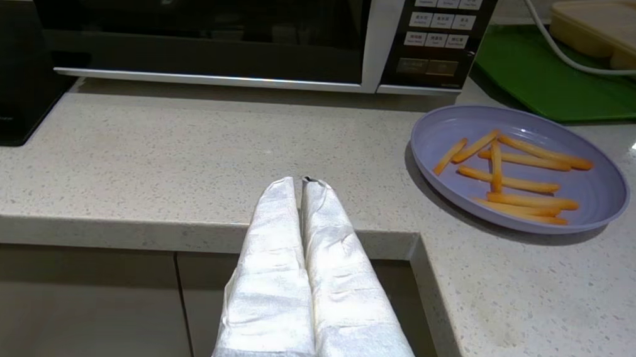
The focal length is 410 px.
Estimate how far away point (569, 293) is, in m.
0.299
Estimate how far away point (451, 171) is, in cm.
39.1
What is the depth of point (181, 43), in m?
0.447
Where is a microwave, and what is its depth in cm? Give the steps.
Pixel: (107, 32)
Edge pixels: (46, 40), (480, 40)
Span in the image = 480 - 46 = 434 px
Real span ≈ 47.5 cm
Distance = focal length · real span / span in the image = 410 · 47.5 / 434 = 44.9 cm
